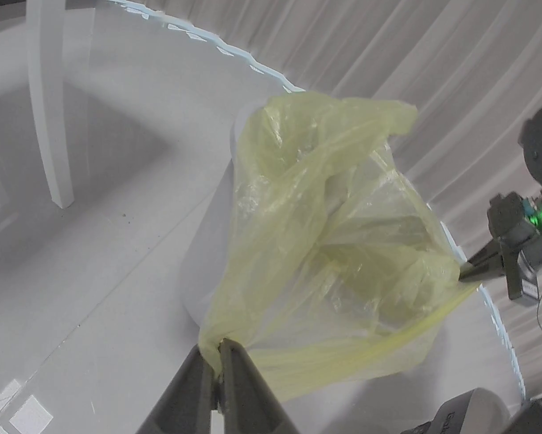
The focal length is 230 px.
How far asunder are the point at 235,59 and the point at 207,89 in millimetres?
601

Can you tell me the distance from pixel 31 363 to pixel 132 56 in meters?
0.899

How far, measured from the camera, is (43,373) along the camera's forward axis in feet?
0.444

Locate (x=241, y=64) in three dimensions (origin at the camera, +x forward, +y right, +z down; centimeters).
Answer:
(107.0, -11.7, -79.2)

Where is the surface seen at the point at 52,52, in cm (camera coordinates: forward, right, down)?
(10.8, -17.0, -14.5)

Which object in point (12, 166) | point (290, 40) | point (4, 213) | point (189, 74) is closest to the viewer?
point (4, 213)

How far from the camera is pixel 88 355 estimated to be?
0.179 m

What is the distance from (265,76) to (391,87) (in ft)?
2.098

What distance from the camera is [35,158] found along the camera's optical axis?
25.1cm

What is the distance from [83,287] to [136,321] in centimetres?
8.3

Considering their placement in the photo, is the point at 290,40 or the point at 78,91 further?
the point at 290,40

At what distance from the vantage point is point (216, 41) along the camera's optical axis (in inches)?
44.58

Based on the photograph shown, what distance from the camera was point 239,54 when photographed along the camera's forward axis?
115.1 cm

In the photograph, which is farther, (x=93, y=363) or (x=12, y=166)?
(x=12, y=166)

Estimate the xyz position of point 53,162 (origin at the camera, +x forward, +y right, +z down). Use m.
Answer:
(0.184, -0.245, -0.068)

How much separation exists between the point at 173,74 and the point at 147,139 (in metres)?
0.406

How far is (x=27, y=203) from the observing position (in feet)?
0.697

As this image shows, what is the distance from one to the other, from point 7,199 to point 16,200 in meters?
0.016

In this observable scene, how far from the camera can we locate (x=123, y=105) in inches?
17.27

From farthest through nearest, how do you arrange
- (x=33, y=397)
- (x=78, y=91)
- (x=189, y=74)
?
(x=189, y=74), (x=78, y=91), (x=33, y=397)

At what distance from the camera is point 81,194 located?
10.82 inches

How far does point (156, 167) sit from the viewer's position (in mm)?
390

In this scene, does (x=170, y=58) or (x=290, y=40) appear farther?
(x=290, y=40)
